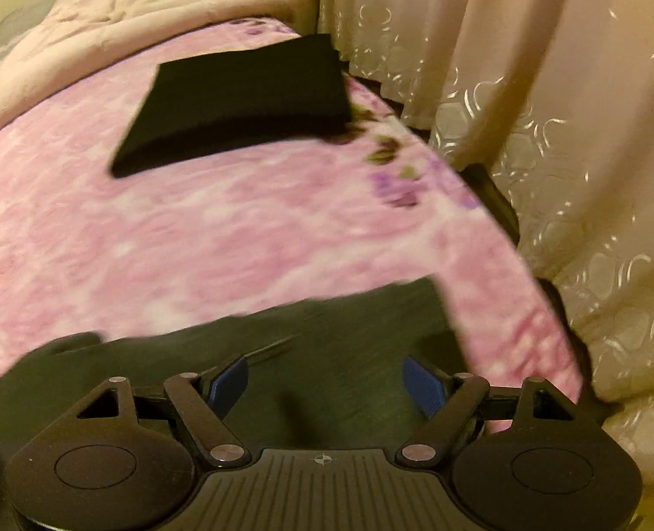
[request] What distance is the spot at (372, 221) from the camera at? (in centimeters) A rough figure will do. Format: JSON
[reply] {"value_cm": 32}
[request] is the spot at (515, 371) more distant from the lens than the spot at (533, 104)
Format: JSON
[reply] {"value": false}
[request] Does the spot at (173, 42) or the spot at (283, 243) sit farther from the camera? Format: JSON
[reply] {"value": "spot at (173, 42)"}
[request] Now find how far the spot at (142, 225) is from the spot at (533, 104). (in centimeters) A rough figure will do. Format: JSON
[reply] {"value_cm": 90}
